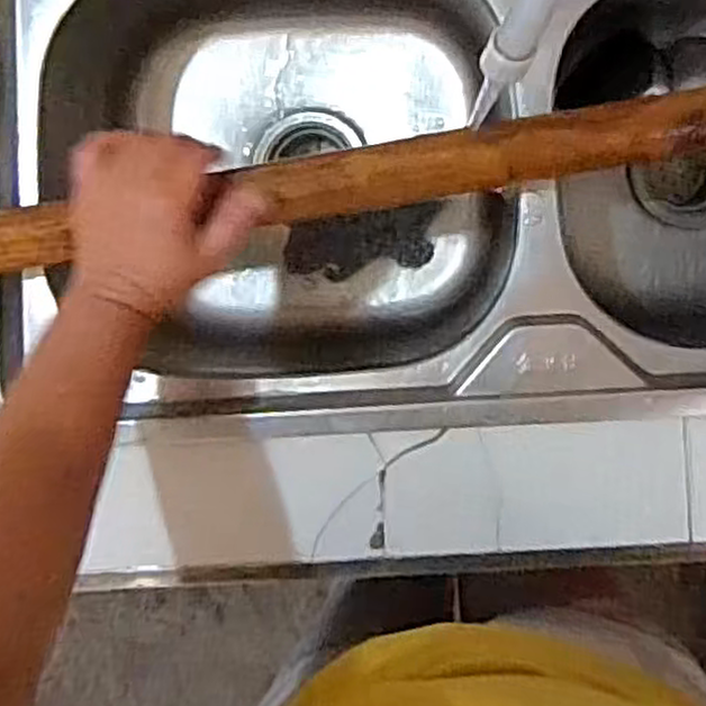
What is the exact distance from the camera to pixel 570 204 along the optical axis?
71.1 centimetres

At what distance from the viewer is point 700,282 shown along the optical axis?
69.8cm

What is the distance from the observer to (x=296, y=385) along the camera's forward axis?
60.4 cm

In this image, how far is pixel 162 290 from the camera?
19.31 inches

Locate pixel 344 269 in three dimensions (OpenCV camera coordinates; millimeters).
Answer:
(-6, -82, 741)

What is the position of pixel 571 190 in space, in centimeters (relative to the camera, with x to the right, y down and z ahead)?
(20.2, -15.1, 70.8)

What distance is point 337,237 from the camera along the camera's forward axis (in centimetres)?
73.4

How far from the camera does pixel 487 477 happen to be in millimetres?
589

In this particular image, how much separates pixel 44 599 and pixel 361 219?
1.345ft

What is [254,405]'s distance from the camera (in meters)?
0.602

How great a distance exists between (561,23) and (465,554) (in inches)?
15.16

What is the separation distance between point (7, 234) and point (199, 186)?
0.440 ft

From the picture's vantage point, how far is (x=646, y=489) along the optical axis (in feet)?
1.903

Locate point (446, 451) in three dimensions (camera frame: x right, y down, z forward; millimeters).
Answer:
(68, 62, 587)

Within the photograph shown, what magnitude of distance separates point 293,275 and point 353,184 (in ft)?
0.800

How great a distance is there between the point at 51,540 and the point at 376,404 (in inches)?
9.07

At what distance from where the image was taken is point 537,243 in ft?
1.862

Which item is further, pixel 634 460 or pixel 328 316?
pixel 328 316

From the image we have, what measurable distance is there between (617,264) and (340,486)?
320 mm
